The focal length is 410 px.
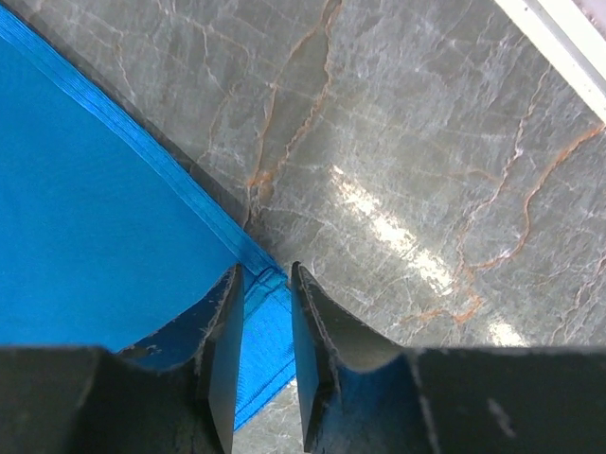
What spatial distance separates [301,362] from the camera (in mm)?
124

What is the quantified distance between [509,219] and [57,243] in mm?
178

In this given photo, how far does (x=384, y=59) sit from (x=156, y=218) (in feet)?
0.337

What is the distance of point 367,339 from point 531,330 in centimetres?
12.8

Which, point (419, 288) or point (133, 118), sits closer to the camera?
point (133, 118)

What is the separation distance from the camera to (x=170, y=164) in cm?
15.0

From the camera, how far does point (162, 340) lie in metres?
0.079

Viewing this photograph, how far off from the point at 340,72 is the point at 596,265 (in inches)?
5.04

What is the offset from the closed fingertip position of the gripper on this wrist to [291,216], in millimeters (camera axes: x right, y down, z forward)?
(8, -22, 12)

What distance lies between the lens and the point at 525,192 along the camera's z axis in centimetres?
16.3

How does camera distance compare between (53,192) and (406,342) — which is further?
(406,342)

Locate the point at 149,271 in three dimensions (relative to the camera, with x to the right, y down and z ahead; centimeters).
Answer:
(-6.2, 1.8, 16.0)

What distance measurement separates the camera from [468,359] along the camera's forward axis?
0.112ft

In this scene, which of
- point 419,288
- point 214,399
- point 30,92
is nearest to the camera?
point 214,399

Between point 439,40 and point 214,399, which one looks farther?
point 439,40

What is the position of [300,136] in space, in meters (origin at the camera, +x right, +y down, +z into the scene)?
(-0.001, -0.034, 0.153)

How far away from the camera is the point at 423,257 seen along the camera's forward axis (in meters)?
0.168

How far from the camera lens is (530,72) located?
152mm

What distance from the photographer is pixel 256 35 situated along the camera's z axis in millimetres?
143

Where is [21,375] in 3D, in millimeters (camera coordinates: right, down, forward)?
(-22, 12, 31)

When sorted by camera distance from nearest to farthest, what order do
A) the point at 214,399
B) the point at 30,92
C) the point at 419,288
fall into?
1. the point at 214,399
2. the point at 30,92
3. the point at 419,288

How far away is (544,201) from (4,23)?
0.208m

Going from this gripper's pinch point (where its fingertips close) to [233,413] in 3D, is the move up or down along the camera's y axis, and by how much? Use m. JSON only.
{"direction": "down", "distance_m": 0.039}

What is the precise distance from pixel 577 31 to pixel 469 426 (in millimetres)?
223

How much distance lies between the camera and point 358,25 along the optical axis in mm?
144

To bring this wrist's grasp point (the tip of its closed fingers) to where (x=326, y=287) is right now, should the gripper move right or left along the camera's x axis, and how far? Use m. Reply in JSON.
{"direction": "right", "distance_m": 0.022}

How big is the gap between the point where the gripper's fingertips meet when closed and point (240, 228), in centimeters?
2.3
